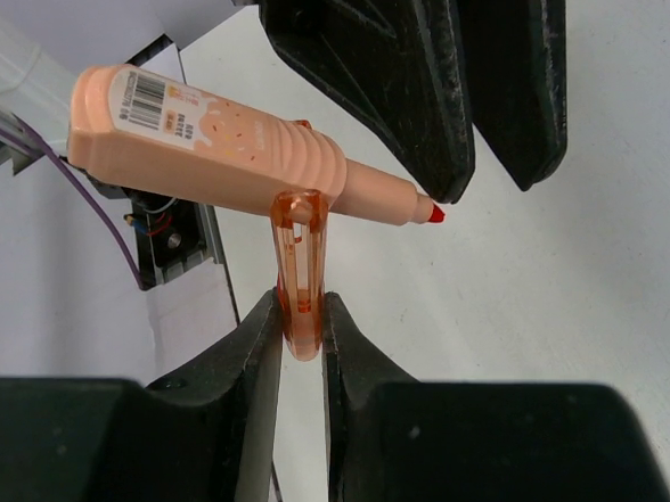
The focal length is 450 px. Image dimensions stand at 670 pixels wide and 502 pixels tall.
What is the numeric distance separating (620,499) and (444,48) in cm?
8.5

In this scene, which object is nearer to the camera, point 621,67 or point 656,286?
point 656,286

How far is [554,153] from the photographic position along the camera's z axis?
0.336ft

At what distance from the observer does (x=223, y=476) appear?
0.210 feet

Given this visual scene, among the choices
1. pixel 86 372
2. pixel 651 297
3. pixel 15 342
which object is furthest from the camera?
pixel 15 342

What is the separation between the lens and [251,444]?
0.077 meters

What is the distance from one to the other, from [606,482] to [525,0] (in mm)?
102

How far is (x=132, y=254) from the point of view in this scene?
22.34 inches

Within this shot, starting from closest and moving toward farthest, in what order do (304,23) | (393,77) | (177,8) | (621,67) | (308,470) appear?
(393,77) < (304,23) < (308,470) < (621,67) < (177,8)

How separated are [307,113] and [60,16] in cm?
42.4

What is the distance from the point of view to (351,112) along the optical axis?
4.91 inches

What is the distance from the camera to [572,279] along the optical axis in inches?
13.94

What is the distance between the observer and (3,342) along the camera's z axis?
1.990 feet

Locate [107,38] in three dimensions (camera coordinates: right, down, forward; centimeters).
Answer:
(-36.0, -33.7, 69.1)

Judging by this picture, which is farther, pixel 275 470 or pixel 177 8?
pixel 177 8

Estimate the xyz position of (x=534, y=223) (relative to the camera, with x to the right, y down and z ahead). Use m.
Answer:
(0.170, -0.023, 0.383)

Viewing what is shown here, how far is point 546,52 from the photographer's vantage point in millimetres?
99

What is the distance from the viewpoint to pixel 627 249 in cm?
34.7

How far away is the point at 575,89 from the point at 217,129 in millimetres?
433

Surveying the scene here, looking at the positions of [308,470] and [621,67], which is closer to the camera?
[308,470]

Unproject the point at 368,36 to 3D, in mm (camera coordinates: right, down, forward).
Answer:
(8, -53, 111)

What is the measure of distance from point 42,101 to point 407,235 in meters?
0.349

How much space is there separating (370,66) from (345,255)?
1.085 feet
